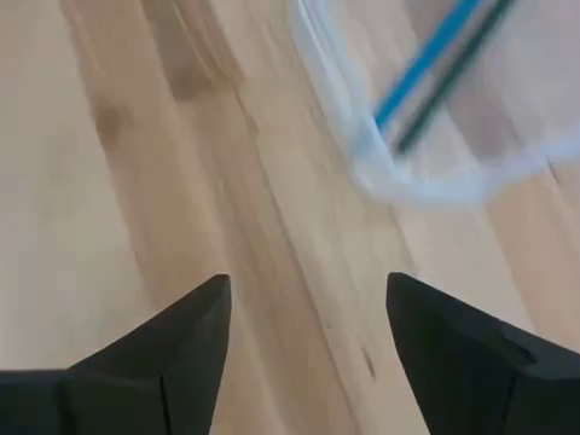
> How much distance separates the camera from pixel (52, 99)?
20.4 centimeters
> quick q: the blue pencil at (429, 59) under 10 centimeters from the cam? (Y/N)
N
> In this image, which is closer: pixel (219, 299) or the dark pencil at (457, 73)?
pixel (219, 299)
> So how far away from us is pixel (406, 401) in this picture?
19.0 centimeters
> Camera distance of pixel (82, 248)?
19.6 centimeters
> What's the camera's distance to pixel (380, 139)?
20.3 centimeters
> Let me know the depth of pixel (483, 126).
20.6 centimeters
